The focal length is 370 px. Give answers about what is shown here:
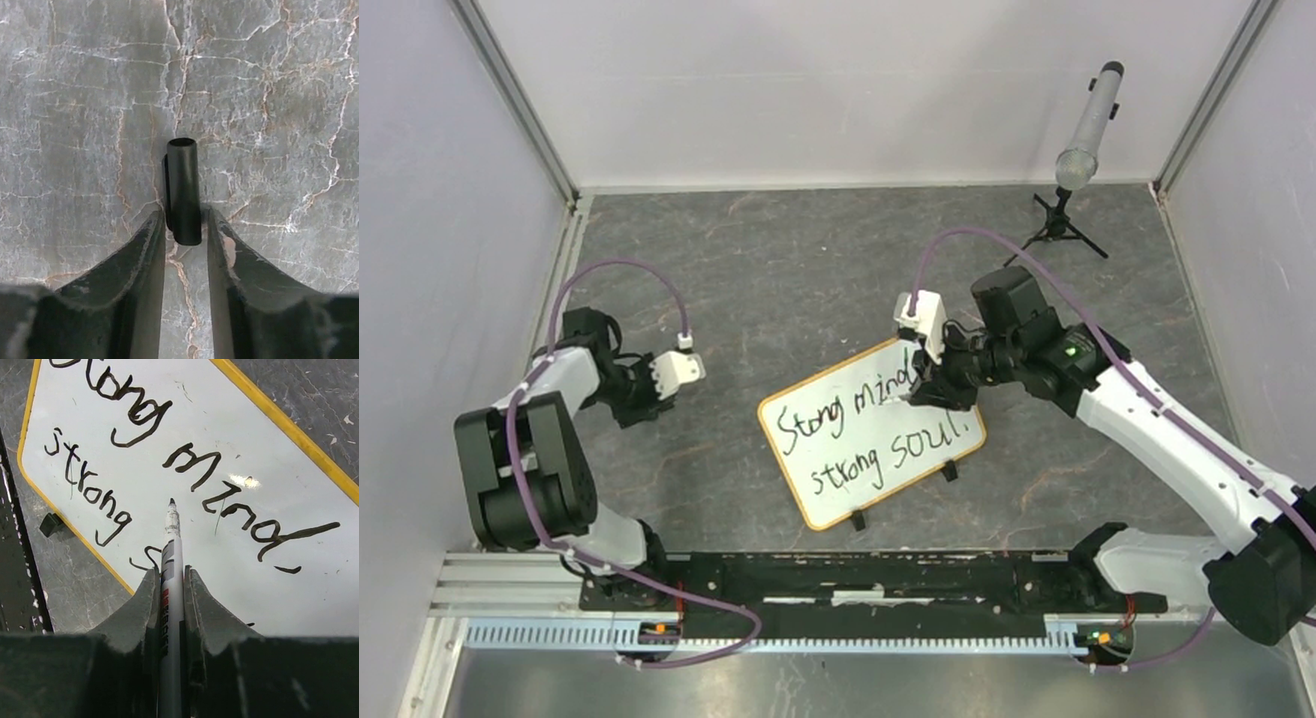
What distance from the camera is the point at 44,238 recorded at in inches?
6.66

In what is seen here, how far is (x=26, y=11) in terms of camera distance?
0.412 ft

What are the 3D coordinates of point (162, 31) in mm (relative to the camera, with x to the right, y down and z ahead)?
(-6, -49, 121)

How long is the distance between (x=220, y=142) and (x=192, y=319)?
91 millimetres

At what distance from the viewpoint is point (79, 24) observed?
0.12 metres

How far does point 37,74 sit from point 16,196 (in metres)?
0.06

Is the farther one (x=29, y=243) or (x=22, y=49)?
(x=29, y=243)

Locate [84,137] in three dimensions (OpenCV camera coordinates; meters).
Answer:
(-0.036, -0.016, 0.143)

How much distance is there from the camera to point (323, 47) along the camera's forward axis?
0.380 feet

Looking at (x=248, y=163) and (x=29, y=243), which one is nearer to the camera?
(x=248, y=163)

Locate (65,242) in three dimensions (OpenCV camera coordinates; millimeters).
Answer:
(-52, 28, 169)

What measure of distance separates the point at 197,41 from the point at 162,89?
2.0cm

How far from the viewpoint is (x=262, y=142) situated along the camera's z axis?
13.3 centimetres

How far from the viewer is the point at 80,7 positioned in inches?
4.82

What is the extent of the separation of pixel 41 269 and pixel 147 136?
8.9 cm

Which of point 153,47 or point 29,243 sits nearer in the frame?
point 153,47

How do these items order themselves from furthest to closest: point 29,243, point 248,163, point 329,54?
point 29,243, point 248,163, point 329,54

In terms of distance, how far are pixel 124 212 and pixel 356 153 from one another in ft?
0.30

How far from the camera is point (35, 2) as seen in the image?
4.88 inches

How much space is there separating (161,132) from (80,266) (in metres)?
0.08

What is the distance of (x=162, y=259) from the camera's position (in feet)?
0.32

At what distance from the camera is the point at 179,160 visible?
0.431 ft

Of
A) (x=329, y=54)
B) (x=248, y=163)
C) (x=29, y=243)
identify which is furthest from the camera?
(x=29, y=243)
